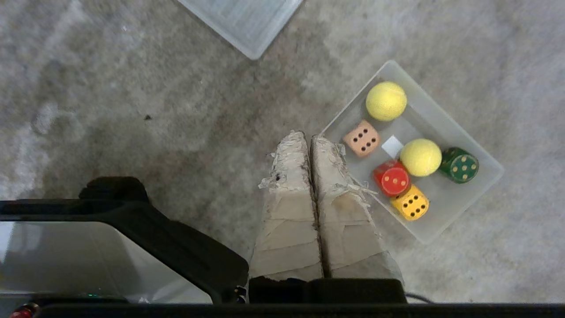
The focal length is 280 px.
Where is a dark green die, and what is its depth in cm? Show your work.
Position in the image: (460, 162)
Opposite edges: (449, 179), (466, 151)
Apparent size = √((466 - 449)² + (179 - 151)²) = 33 px
Real size ≈ 5.2 cm
Depth = focal length · real size / apparent size = 280 · 5.2 / 33 = 44.1 cm
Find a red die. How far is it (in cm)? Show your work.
Position in the image: (391, 178)
Opposite edges: (382, 164), (402, 192)
Apparent size = √((402 - 382)² + (192 - 164)²) = 34 px
Real size ≈ 5.7 cm
Depth = focal length · real size / apparent size = 280 · 5.7 / 34 = 46.9 cm
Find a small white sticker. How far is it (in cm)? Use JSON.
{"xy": [391, 146], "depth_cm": 51.3}
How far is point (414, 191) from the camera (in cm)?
48.0
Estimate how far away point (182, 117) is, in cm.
52.8
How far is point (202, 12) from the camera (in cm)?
49.6
